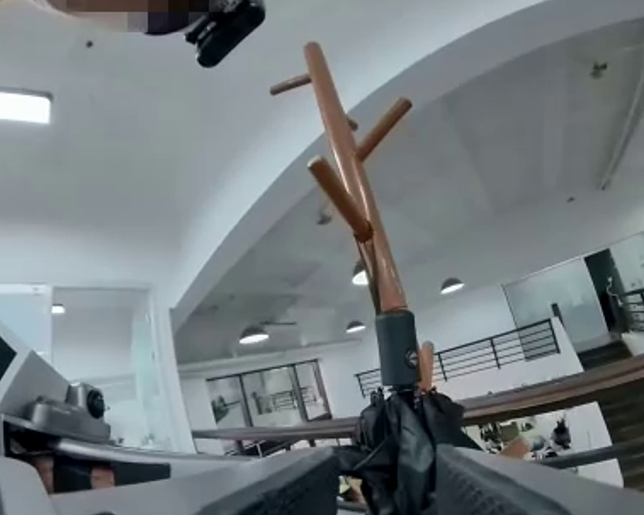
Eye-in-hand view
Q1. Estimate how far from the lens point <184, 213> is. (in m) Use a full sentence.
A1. Point <184, 213> appears at a camera distance of 2.269 m.

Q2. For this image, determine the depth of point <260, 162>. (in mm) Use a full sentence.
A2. The camera sees point <260, 162> at a depth of 1516 mm.

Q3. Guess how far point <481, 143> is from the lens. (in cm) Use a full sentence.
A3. From where the picture was taken, point <481, 143> is about 288.6 cm away.

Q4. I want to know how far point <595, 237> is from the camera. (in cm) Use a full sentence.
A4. The depth of point <595, 237> is 345.5 cm.

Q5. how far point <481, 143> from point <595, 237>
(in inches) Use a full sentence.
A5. The estimated distance from point <595, 237> to point <481, 143> is 138.0 in.

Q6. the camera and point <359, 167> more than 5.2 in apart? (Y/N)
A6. Y.

